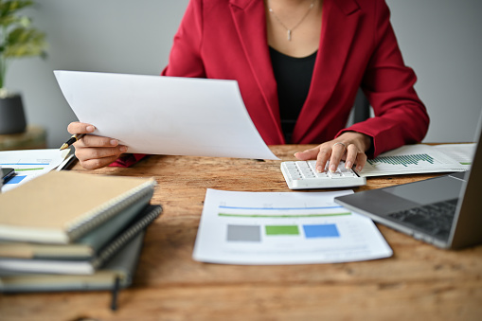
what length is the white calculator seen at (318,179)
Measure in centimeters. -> My estimate is 15.7 centimetres.
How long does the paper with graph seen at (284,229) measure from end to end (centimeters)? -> 27.8 centimetres end to end.
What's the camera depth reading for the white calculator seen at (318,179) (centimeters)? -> Roughly 90.2 centimetres from the viewpoint.
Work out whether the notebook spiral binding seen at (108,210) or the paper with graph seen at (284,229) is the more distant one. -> The paper with graph, I'd say.
